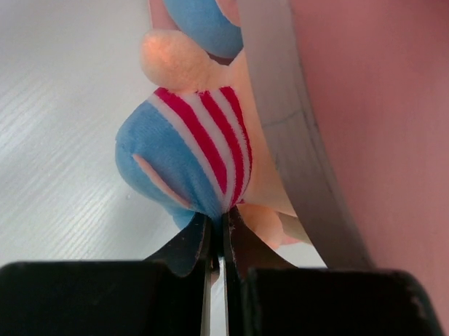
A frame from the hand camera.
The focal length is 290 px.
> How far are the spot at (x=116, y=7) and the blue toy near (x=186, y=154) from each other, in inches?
6.7 in
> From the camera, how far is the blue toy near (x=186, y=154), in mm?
114 mm
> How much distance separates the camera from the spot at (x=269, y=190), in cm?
12.5 cm
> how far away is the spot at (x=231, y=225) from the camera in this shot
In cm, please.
10.7 cm
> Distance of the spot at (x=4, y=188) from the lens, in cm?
19.1 cm
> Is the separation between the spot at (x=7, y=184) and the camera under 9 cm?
no
